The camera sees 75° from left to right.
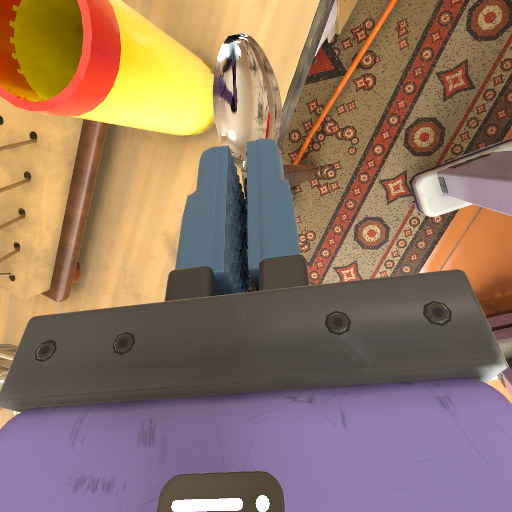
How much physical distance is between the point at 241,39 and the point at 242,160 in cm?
4.1

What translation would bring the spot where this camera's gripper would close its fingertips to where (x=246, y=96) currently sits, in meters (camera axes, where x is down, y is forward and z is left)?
(-0.034, 0.000, 0.001)

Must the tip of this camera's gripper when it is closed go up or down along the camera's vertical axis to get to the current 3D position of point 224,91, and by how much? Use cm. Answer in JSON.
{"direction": "up", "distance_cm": 3.5}

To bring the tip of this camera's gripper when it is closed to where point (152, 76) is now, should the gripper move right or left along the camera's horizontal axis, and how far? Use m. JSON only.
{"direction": "left", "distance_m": 0.047}

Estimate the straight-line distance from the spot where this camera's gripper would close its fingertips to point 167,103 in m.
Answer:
0.09

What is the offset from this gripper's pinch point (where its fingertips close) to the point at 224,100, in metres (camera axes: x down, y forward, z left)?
(-0.033, 0.001, 0.009)

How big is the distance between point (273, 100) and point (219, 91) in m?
0.02

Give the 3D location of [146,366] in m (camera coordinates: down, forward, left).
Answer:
(0.021, 0.065, 0.021)

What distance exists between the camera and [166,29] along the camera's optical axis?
249 mm

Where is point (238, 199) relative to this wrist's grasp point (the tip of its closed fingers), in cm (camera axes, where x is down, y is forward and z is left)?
(0.8, -0.9, 0.3)

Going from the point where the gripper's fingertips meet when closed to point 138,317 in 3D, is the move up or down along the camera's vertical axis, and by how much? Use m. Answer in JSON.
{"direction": "down", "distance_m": 0.041}

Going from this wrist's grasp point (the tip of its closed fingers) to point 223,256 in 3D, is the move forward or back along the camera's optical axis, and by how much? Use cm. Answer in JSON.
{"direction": "back", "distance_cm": 4.2}

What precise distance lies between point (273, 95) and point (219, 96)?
0.072 ft

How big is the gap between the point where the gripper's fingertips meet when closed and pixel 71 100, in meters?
0.08

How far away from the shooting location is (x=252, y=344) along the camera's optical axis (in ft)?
0.21

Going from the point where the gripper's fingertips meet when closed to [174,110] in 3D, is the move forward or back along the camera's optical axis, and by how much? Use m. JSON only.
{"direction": "forward", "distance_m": 0.065}

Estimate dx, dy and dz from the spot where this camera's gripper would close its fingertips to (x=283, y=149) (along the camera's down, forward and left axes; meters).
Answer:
(-0.306, 0.918, -0.089)

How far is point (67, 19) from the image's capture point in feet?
0.53

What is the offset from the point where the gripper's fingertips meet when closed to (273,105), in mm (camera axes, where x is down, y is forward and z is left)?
(-28, -6, -9)

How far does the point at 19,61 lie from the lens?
148 millimetres
